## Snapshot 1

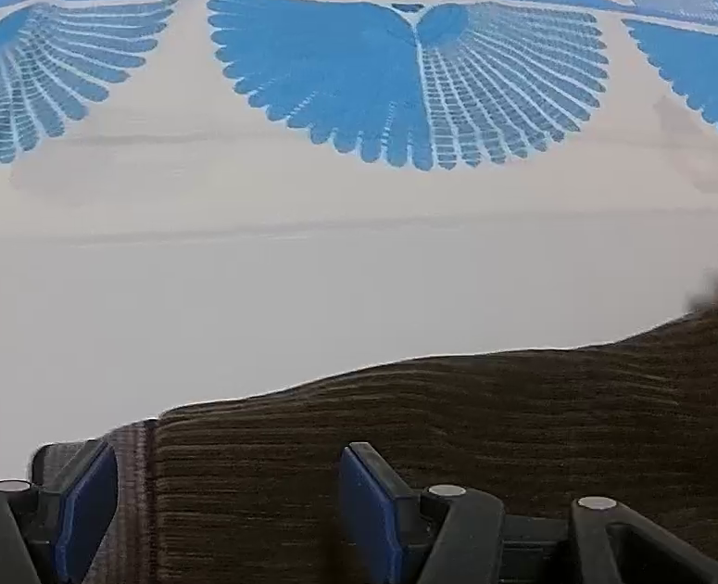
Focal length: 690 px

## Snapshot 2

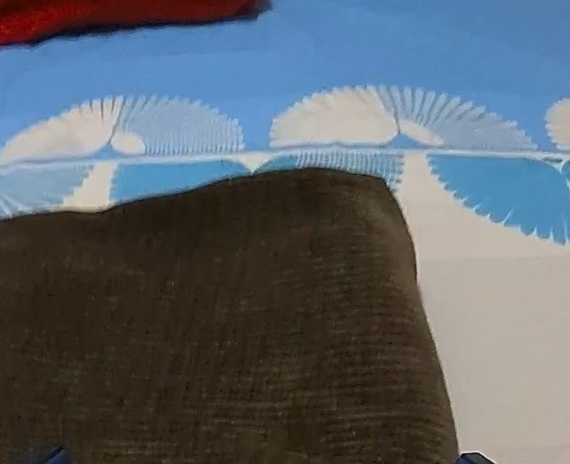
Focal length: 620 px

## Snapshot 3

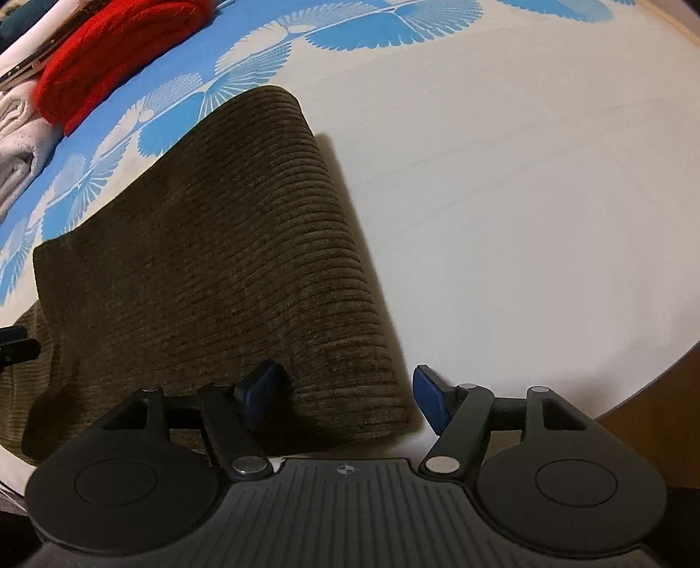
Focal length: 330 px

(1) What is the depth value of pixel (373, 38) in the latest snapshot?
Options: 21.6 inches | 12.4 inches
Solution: 12.4 inches
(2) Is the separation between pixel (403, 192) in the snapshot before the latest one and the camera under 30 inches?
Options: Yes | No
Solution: Yes
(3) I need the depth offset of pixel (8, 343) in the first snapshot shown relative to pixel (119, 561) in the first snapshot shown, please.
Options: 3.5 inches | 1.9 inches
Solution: 3.5 inches
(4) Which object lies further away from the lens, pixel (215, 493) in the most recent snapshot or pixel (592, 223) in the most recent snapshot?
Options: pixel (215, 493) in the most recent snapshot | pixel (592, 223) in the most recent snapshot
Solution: pixel (592, 223) in the most recent snapshot
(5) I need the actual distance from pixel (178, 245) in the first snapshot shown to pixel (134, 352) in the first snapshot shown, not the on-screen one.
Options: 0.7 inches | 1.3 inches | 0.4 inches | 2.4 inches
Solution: 2.4 inches
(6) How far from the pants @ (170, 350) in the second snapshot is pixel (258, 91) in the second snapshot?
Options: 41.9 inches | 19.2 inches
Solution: 19.2 inches
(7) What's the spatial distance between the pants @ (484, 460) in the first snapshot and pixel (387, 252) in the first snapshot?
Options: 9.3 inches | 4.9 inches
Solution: 4.9 inches
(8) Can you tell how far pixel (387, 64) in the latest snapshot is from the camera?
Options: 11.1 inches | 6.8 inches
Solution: 11.1 inches
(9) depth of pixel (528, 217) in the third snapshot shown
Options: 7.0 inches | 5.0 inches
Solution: 7.0 inches
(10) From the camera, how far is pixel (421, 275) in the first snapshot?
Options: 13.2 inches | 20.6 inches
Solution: 13.2 inches
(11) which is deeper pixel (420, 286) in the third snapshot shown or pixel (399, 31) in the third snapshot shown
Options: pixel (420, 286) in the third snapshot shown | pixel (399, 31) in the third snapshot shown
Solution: pixel (399, 31) in the third snapshot shown
